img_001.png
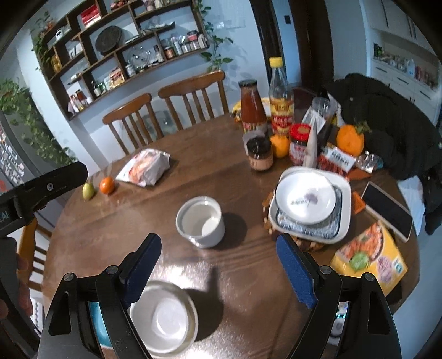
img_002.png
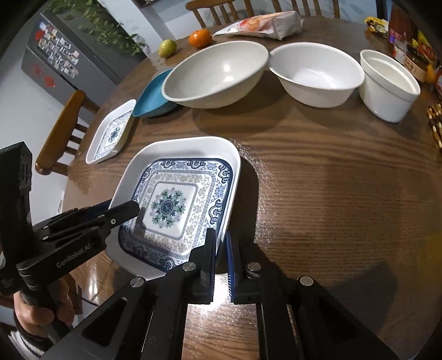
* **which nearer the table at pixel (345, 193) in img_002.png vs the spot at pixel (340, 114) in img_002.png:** table at pixel (345, 193) in img_002.png
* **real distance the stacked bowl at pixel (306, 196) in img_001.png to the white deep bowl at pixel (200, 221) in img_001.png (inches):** 8.5
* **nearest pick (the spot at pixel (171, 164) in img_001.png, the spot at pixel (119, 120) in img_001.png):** spot at pixel (171, 164) in img_001.png
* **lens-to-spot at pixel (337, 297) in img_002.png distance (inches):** 3.7
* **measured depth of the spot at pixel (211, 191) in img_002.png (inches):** 6.3
